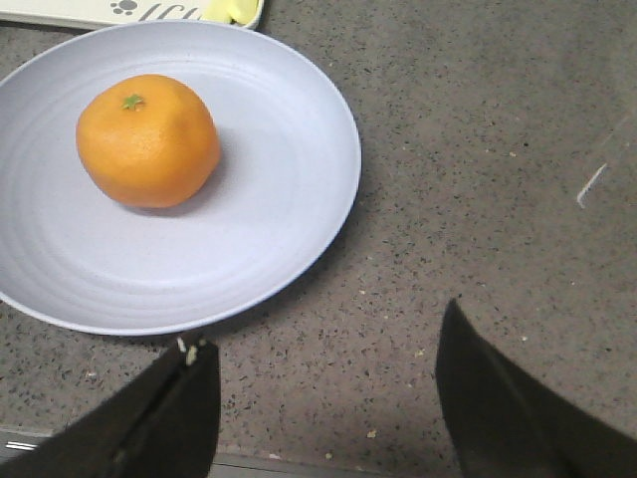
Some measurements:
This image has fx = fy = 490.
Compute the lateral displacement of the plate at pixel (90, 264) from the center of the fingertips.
Left by 12.8 centimetres.
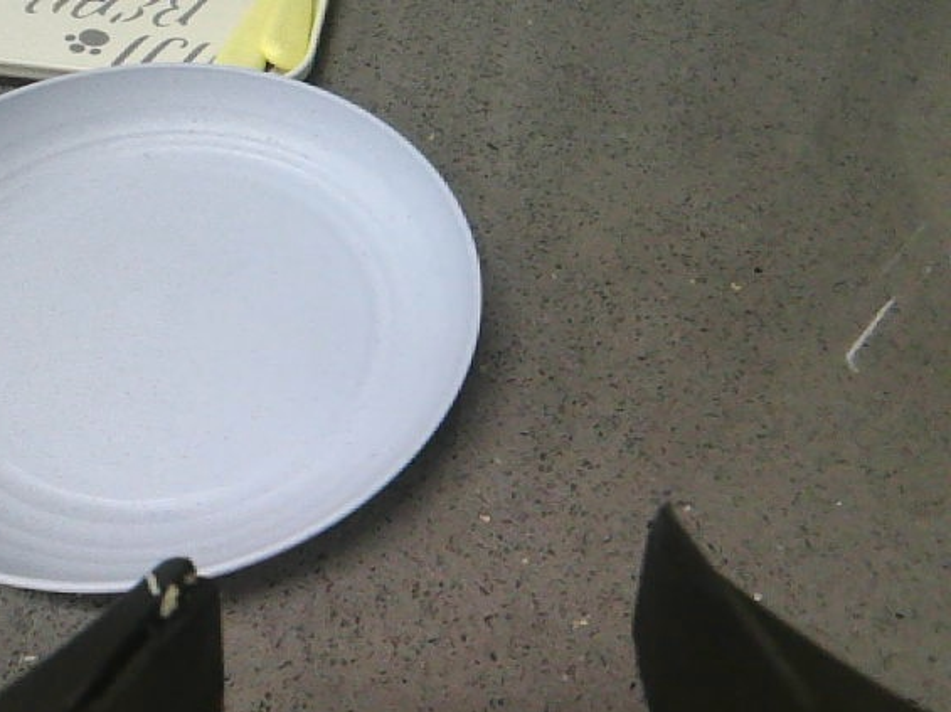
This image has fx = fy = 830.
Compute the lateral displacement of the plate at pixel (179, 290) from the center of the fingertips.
Left by 9.2 centimetres.
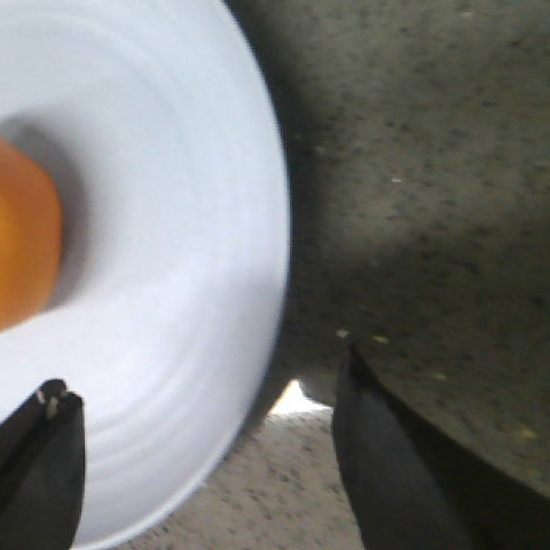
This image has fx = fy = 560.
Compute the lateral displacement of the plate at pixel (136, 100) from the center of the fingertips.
Left by 2.4 centimetres.
